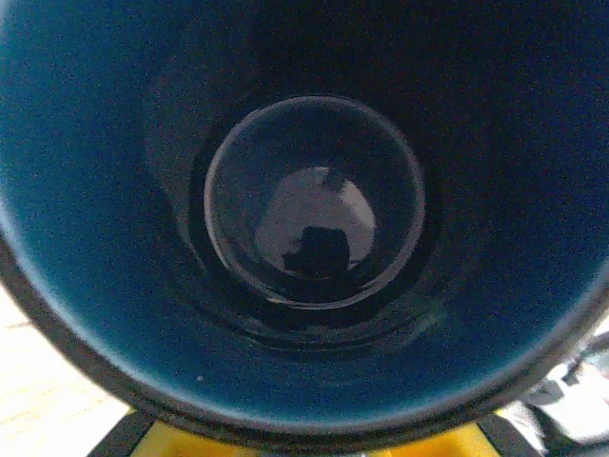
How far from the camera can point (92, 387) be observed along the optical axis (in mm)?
329

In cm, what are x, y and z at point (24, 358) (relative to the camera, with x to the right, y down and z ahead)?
(-23.2, 10.5, 30.1)

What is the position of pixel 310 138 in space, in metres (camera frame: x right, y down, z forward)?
(0.001, -0.032, 0.131)

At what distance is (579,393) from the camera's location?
1.353 feet

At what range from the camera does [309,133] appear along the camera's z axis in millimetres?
131

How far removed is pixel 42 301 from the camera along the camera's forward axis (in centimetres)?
4.9

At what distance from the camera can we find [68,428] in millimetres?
299

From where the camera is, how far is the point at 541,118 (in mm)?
71

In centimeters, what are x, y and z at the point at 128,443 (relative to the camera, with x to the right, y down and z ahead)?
(-2.7, 3.2, 5.4)

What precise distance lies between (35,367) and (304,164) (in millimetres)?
314

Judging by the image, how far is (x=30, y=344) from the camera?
0.310 metres

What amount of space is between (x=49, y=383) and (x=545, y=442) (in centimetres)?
54.8

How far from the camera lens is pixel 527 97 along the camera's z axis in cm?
7.4

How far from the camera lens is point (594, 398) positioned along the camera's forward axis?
0.419 metres
